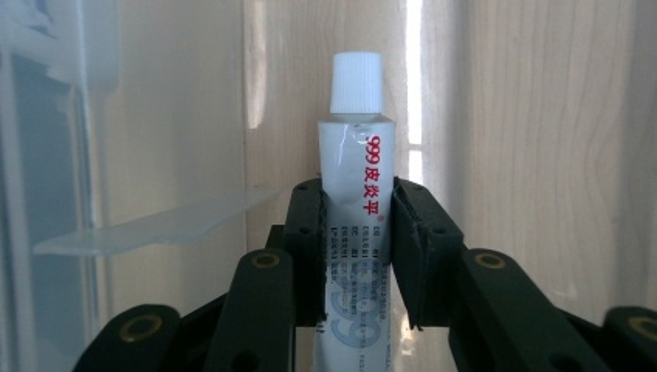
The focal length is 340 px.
(1) checking depth order, the small white ointment tube at (354,210) or pixel (251,282) nearer the camera?
Solution: pixel (251,282)
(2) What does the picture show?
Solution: A black robotic gripper is grasping a white tube with red Chinese lettering in front of a light wood-grain surface.
(3) Give the depth of pixel (329,75) relative to the camera. Report lengths in millimeters. Just the number.
Solution: 152
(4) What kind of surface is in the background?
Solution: A light wood-grain surface
(5) How far does pixel (44,349) lie from the point of view of this shot, in millimeters? Just the number.
Solution: 164
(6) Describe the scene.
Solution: A black two-fingered gripper holds a white tube with a white cap upright in the frame, with red and dark Chinese text and a red "999" printed on it. Behind it is a pale wood-grain surface with bright reflections. Part of a translucent plastic container or panel is visible on the left.
(7) How far does the small white ointment tube at (354,210) sit from pixel (620,28), in millimeters? Just the number.
Solution: 152
